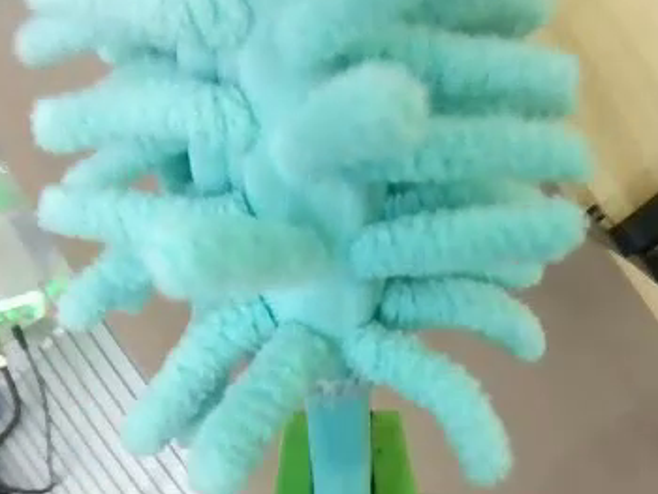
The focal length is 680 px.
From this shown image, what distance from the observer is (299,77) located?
0.264 ft

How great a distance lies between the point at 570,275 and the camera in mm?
546

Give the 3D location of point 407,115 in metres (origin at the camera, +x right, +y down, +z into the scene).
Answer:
(0.009, -0.015, 0.074)

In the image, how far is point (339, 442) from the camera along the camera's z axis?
107 mm

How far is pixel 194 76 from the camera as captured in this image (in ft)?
0.29

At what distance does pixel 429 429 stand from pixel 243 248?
0.55 meters

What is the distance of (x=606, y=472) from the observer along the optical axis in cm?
54.9

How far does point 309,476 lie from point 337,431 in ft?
0.05

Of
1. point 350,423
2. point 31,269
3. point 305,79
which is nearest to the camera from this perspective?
point 305,79

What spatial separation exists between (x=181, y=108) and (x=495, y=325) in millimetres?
56

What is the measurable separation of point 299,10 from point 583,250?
20.16 inches

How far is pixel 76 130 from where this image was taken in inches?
3.62

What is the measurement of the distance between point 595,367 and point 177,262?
538mm

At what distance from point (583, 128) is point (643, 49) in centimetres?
3.6

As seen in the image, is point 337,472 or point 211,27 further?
point 337,472

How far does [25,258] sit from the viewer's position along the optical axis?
2.757 ft

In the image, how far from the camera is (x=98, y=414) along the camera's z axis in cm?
87.7

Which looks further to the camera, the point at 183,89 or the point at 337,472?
the point at 337,472

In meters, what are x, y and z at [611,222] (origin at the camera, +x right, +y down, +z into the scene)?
(0.096, -0.009, 0.217)

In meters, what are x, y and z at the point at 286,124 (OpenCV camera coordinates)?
(-0.005, -0.015, 0.080)

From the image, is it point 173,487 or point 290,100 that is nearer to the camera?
point 290,100

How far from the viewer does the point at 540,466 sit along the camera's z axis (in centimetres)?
56.7

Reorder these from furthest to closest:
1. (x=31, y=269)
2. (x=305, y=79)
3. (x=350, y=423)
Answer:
(x=31, y=269), (x=350, y=423), (x=305, y=79)
